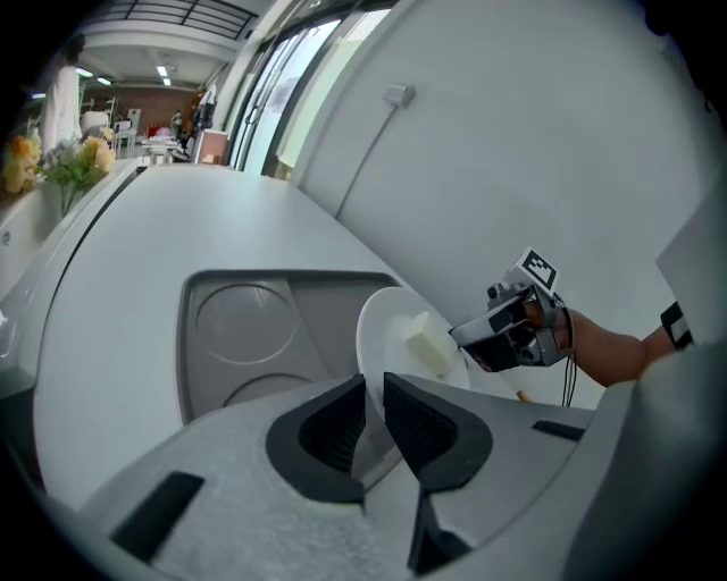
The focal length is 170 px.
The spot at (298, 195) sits 585 mm from the camera.
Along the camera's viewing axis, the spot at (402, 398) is 86 mm out.
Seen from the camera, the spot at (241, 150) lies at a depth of 1618 mm.
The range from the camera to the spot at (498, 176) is 346 mm.
